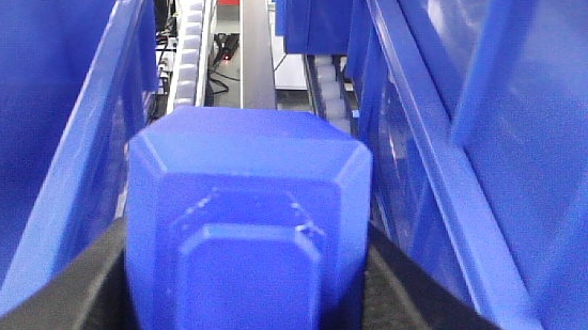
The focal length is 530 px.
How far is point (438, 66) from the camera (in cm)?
34.3
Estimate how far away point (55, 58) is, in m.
0.596
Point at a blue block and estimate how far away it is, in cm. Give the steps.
Pixel: (247, 204)
Edges: (129, 232), (365, 244)
Span in the image = sqrt((365 - 129)**2 + (244 - 232)**2) = 236 px
Real span ~ 4.3 cm
Distance from the camera = focal length * real span / span in the image = 530 * 4.3 / 236 = 9.7 cm
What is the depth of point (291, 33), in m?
0.651
